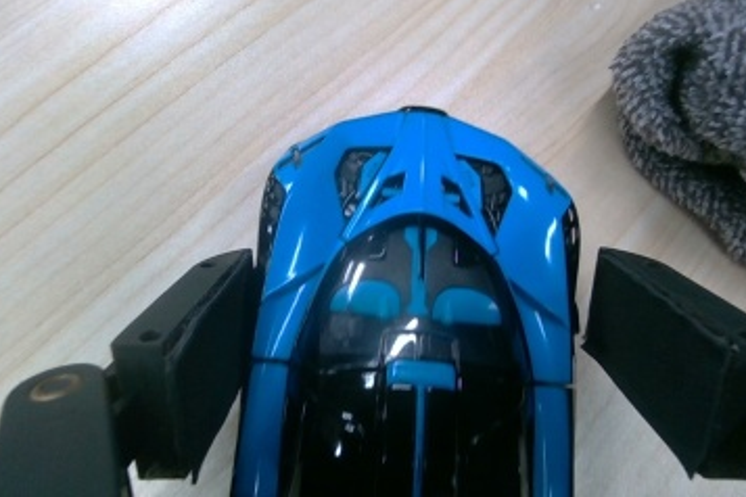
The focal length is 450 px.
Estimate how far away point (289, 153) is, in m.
0.099
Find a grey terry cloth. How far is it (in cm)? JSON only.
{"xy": [717, 65], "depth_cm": 9.2}
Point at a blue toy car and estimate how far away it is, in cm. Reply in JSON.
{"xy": [406, 401], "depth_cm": 6.7}
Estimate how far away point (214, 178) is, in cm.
11.9
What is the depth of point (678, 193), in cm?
12.1
